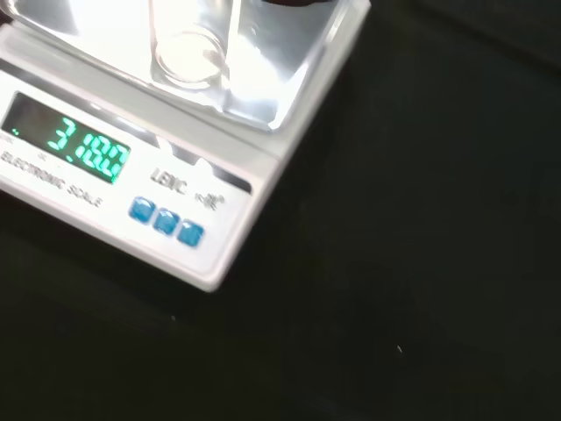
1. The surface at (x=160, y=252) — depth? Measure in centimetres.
32.1 cm.
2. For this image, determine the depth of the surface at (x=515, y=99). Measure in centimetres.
45.2 cm.
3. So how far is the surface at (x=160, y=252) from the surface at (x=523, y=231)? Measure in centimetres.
26.5 cm.
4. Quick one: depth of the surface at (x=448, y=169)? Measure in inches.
16.2 in.
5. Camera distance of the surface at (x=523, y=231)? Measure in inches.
15.8 in.
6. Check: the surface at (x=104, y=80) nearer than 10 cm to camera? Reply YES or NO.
NO.
